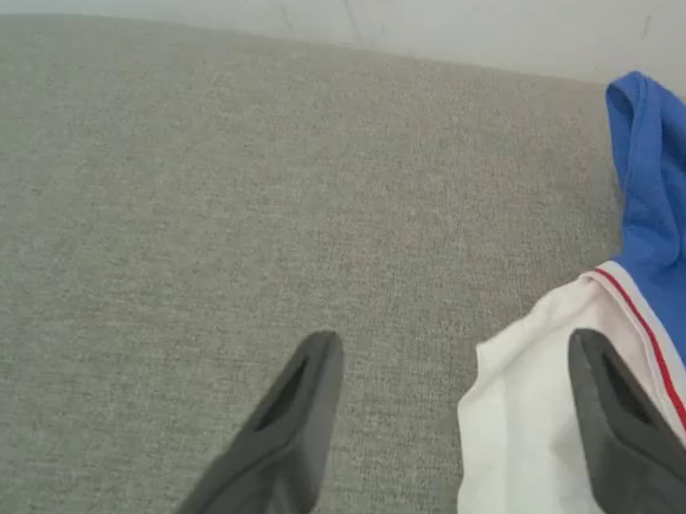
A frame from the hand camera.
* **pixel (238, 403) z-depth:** 22.1 centimeters
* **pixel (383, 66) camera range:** 40.7 centimeters
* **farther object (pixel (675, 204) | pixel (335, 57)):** pixel (335, 57)
